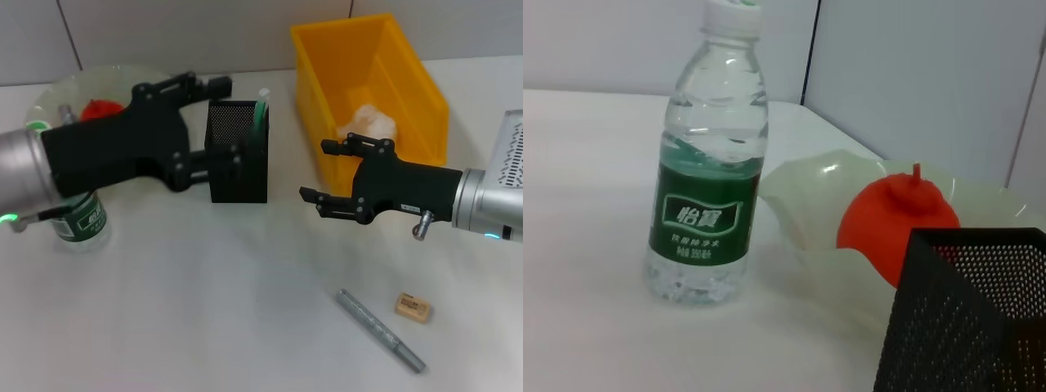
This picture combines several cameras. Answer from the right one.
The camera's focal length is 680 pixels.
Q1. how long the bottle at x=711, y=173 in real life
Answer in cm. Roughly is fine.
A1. My estimate is 18 cm.

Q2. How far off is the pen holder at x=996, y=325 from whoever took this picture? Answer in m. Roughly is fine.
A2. The depth is 0.24 m.

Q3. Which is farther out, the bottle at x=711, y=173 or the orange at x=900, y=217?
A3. The orange.

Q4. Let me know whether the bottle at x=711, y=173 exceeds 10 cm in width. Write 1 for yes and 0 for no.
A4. 0

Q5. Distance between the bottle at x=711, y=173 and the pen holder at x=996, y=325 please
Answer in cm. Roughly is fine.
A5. approx 20 cm

